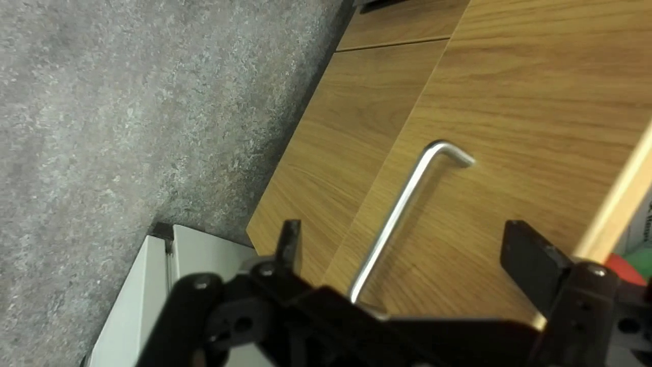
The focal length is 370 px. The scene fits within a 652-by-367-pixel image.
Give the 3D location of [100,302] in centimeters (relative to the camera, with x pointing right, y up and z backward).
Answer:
(-57.5, -30.1, -94.7)

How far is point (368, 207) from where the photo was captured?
0.272 m

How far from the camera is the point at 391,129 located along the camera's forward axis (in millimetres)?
516

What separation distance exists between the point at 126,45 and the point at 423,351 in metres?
0.916

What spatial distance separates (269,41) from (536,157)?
0.834m

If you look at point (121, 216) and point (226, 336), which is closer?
point (226, 336)

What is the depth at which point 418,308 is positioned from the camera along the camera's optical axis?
0.661 feet

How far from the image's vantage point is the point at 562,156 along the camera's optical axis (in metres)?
0.166

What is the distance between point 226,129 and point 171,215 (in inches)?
10.21

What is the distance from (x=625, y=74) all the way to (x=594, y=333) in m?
0.127

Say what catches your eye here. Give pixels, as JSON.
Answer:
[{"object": "handle", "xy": [392, 219]}]

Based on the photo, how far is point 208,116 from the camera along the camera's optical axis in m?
0.905

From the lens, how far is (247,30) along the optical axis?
34.57 inches

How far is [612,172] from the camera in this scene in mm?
147

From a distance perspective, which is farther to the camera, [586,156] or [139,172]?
[139,172]

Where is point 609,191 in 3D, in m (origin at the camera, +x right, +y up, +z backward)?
(0.109, -0.003, -0.145)

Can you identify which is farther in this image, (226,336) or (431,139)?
(431,139)

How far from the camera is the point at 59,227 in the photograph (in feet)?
2.829
